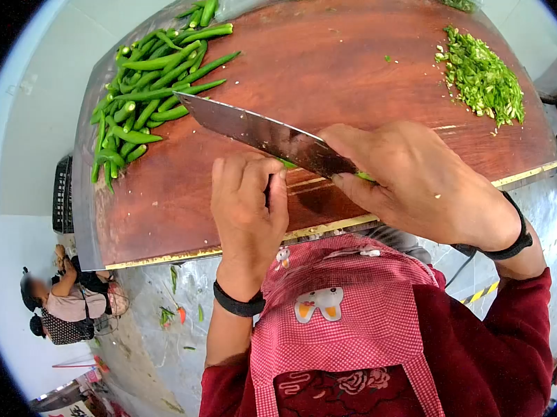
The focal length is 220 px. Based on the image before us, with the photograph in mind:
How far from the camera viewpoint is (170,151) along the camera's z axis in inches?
11.10

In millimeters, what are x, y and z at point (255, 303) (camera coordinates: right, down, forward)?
(-28, 110, 231)

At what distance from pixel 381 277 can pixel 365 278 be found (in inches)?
0.93

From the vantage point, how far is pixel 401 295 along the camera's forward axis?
206mm

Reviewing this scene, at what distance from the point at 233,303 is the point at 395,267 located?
0.756 feet

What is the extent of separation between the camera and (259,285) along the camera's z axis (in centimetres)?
22.0

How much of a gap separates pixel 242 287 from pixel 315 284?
13.4 cm

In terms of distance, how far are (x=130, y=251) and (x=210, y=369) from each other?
23.4 centimetres

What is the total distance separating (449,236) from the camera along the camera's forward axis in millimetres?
92

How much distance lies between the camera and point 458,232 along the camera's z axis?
0.288 ft

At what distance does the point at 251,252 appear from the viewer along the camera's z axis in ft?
0.659

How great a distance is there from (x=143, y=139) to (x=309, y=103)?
237 mm

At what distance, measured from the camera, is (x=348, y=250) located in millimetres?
327

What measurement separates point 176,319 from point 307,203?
4.413 feet

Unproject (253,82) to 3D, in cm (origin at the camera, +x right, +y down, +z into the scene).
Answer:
(-3.6, -17.0, 25.3)

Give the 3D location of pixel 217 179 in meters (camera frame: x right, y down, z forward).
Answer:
(-0.060, -0.028, 0.203)

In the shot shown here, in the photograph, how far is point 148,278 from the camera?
1166mm

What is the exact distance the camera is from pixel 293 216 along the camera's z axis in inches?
9.39
